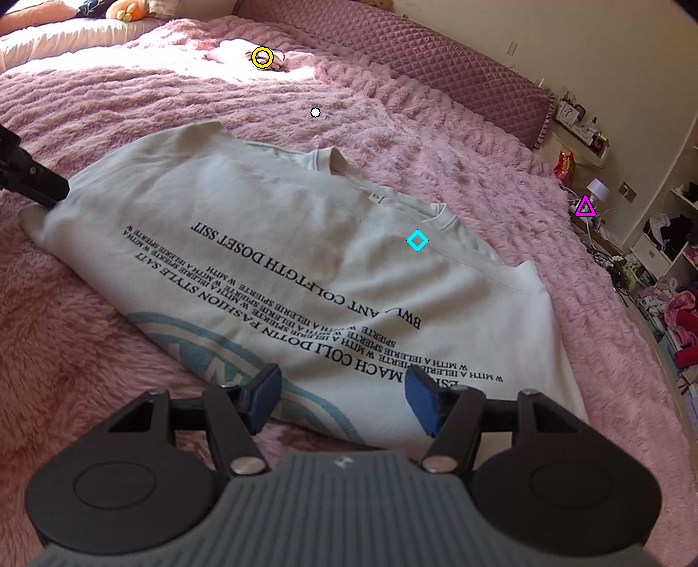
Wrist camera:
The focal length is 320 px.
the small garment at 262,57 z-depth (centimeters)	100.0
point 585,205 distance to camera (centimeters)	112.7
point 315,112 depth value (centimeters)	65.3
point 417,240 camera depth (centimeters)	32.7
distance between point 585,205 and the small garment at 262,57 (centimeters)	149.7
